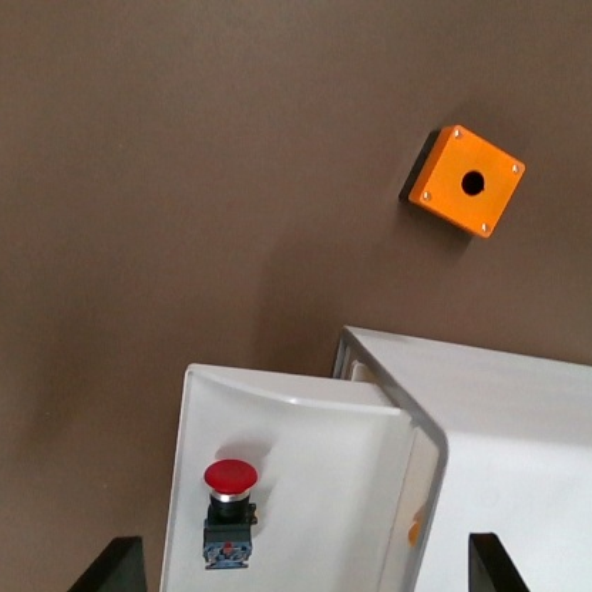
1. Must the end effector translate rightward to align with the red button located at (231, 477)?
No
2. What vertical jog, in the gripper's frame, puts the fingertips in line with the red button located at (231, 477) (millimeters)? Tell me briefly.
Move the gripper 65 mm down.
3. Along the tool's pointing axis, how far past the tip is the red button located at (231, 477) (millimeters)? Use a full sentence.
Depth-wise, along the approach, the red button located at (231, 477) lies in front of the fingers by 232 mm.
